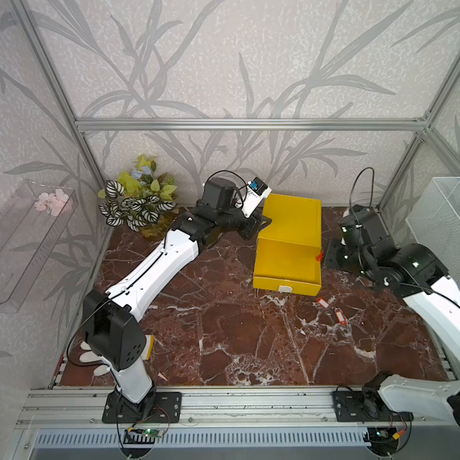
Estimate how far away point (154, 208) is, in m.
0.94
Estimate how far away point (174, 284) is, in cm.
99.3
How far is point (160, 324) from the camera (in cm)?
89.9
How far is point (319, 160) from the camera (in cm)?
110.7
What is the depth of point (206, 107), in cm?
93.6
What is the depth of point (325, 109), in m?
0.95
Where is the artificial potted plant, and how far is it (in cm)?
(142, 200), 87.4 cm
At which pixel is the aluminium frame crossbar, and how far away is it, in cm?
(82, 125), 95.2 cm
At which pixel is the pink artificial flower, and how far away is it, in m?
(55, 202), 0.782 m
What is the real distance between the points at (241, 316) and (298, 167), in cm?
61.6
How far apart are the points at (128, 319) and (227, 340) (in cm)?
50.3
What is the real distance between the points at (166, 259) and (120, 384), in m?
0.29
